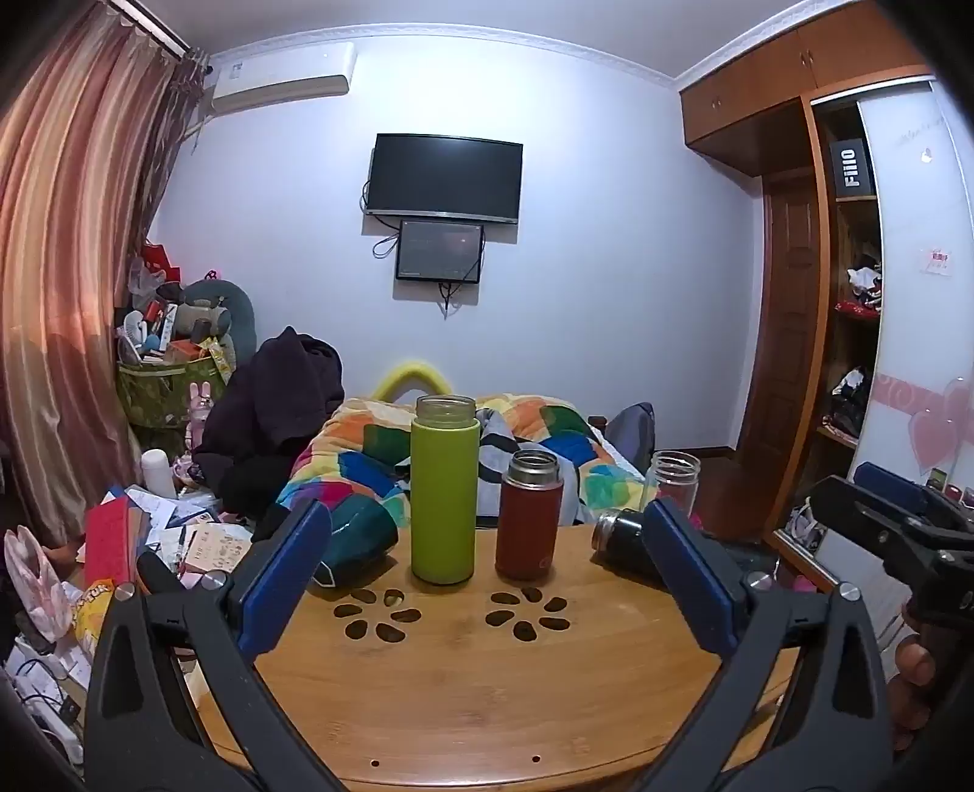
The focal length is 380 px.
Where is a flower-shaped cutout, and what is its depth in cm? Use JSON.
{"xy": [394, 597], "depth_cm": 30.3}
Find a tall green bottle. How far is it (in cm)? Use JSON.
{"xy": [444, 446], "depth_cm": 30.6}
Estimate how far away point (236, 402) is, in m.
0.85
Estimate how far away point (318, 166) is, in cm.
150.2
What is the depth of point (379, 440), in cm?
87.1
